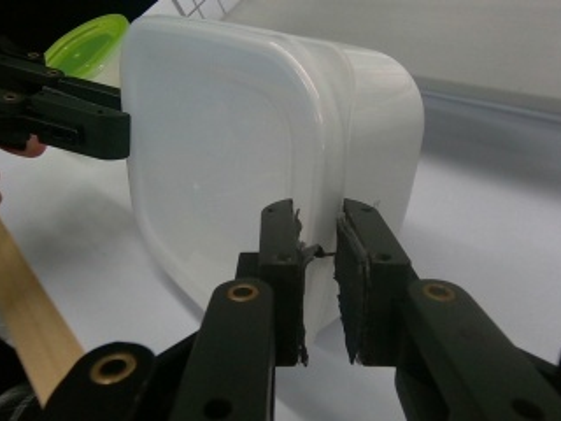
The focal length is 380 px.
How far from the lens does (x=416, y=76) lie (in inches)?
8.81

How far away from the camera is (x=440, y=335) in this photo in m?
0.06

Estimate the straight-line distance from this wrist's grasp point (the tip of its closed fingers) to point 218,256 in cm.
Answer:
7.2

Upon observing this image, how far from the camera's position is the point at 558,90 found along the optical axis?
18.2cm

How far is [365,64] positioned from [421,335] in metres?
0.09

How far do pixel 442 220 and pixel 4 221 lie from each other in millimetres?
349

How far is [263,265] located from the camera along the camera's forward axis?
7.6 cm

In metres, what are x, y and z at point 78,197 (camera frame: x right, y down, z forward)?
(-0.165, -0.011, 0.310)

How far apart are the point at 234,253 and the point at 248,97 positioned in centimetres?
7.0

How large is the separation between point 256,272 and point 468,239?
132mm

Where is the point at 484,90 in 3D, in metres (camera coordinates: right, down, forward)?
(0.109, -0.064, 0.201)

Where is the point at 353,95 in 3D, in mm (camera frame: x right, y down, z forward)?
(20, -32, 107)

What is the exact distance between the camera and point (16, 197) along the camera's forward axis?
343 mm

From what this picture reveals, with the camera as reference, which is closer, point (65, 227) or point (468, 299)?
point (468, 299)

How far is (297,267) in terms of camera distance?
0.07 metres

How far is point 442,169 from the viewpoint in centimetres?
20.1

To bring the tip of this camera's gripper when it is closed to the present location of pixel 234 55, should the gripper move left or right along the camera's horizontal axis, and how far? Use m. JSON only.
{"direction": "left", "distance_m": 0.024}

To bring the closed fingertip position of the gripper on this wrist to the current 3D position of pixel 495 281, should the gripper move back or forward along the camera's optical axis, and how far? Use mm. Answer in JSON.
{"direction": "forward", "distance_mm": 50}

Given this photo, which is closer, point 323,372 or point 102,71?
point 323,372

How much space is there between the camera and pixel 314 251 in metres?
0.10

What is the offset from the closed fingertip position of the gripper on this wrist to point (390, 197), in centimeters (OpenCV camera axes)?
(3.2, -1.3, 3.1)

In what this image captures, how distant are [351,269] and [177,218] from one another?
125mm

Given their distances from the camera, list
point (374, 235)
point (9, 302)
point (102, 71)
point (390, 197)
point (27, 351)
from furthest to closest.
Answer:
1. point (102, 71)
2. point (9, 302)
3. point (27, 351)
4. point (390, 197)
5. point (374, 235)

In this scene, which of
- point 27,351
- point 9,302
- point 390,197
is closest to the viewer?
point 390,197

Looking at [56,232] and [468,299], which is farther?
[56,232]

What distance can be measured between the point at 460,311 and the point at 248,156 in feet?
0.29

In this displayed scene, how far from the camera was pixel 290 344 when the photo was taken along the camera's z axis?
7.5 centimetres
